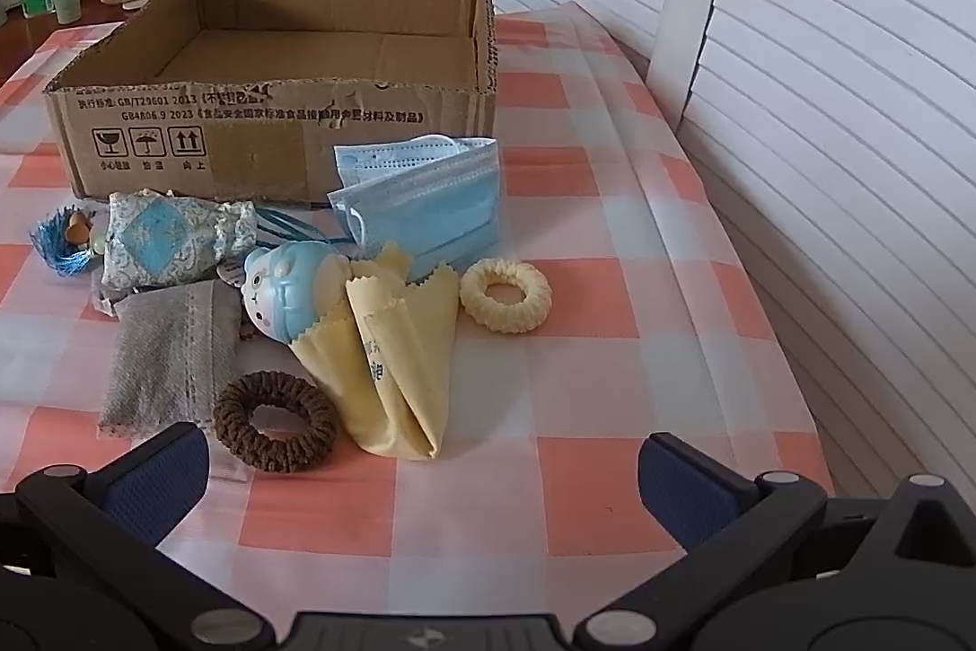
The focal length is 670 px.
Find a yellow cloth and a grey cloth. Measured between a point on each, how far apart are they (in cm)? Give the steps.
Yellow cloth: pixel (381, 353), depth: about 25.8 cm
Grey cloth: pixel (176, 333), depth: about 27.7 cm
Offset across the image: about 9.1 cm
Depth offset = 27.7 - 25.8 = 1.9 cm
Distance = sqrt(offset across the image^2 + depth offset^2) = sqrt(9.1^2 + 1.9^2) = 9.3 cm
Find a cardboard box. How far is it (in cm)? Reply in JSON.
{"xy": [231, 90], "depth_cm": 32.3}
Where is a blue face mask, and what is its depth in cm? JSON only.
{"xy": [426, 195], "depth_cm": 31.9}
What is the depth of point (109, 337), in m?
0.298
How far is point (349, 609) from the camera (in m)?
0.207
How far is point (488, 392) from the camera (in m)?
0.281
